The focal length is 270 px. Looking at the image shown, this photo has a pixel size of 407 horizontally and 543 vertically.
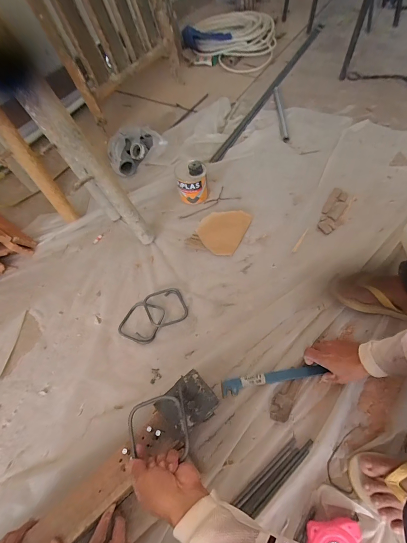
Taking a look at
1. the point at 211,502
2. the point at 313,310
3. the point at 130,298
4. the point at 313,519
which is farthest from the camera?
the point at 130,298

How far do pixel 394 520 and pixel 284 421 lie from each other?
22.5 cm

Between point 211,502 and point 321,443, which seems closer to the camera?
point 211,502

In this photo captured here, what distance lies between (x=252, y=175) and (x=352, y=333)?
60.9cm

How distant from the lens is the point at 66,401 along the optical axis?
60.7 centimetres

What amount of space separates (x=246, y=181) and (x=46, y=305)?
70.5 centimetres

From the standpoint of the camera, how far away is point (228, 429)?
20.96 inches

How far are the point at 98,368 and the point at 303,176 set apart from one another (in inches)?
33.02

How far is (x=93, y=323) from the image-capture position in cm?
69.9

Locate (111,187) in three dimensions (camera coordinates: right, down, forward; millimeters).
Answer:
(-217, -199, 696)

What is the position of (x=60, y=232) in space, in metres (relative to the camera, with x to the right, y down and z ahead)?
(-0.422, -0.112, 0.867)

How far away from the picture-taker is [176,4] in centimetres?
162.4

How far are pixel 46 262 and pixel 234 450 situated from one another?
695 millimetres

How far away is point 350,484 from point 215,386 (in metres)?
0.307

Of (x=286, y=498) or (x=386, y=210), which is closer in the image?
(x=286, y=498)

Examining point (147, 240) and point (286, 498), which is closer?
point (286, 498)

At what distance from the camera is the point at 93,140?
1108 millimetres

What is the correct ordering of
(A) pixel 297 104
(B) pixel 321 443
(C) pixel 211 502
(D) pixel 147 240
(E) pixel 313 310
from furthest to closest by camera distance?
(A) pixel 297 104 > (D) pixel 147 240 > (E) pixel 313 310 > (B) pixel 321 443 > (C) pixel 211 502

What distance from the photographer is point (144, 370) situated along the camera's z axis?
0.626 meters

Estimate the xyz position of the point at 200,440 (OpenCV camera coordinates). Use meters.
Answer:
(-0.003, 0.334, 0.523)

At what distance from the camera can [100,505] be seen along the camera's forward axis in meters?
0.423

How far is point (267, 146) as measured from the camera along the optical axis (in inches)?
40.50

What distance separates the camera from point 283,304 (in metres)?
0.669
